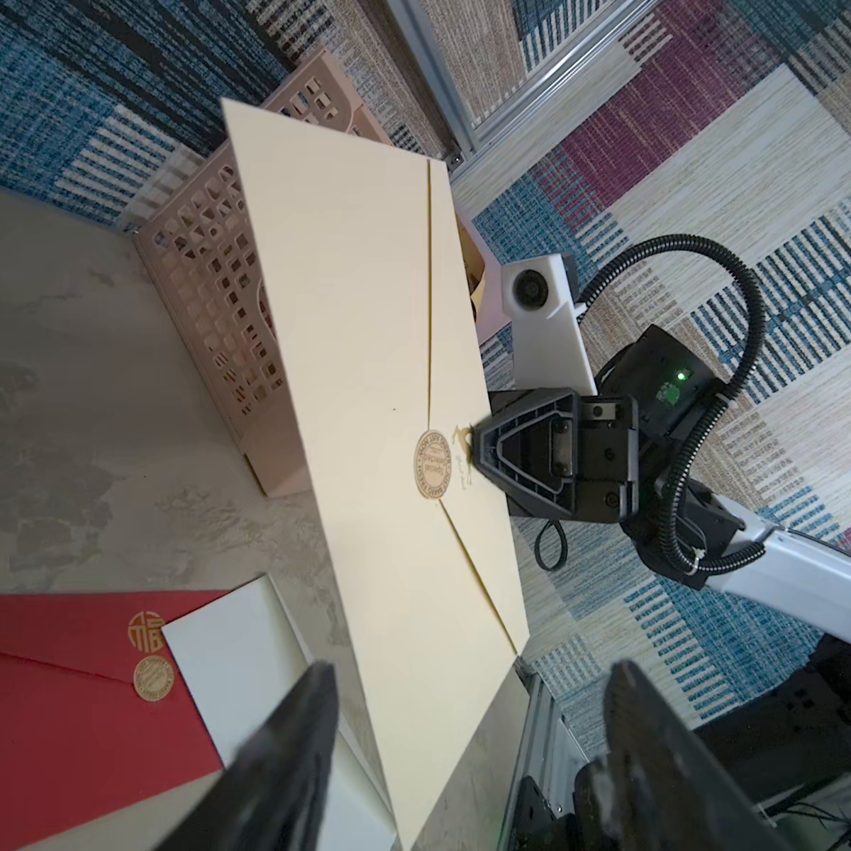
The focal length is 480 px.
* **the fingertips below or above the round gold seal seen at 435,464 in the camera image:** below
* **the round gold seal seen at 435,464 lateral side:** left
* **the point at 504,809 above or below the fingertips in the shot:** below
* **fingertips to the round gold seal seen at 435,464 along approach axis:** 10.1 centimetres
